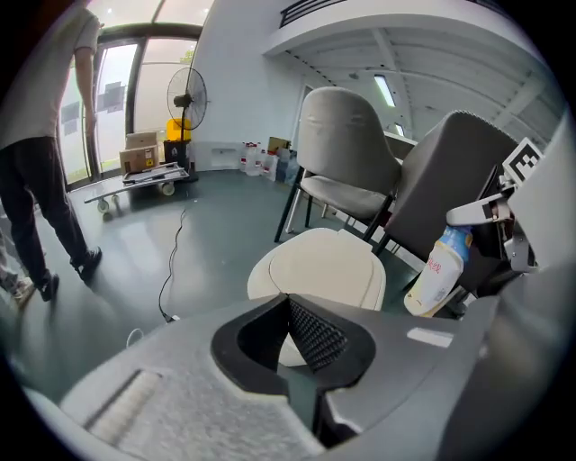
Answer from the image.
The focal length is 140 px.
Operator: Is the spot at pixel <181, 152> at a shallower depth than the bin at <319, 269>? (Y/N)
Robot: N
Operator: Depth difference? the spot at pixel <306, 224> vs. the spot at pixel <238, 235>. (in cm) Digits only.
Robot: 23.6
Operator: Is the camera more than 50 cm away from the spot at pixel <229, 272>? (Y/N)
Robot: Y
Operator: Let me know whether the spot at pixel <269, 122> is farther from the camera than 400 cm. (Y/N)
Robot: N
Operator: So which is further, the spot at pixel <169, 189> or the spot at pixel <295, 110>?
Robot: spot at pixel <295, 110>
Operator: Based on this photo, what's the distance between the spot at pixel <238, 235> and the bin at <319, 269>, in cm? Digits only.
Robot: 76.2
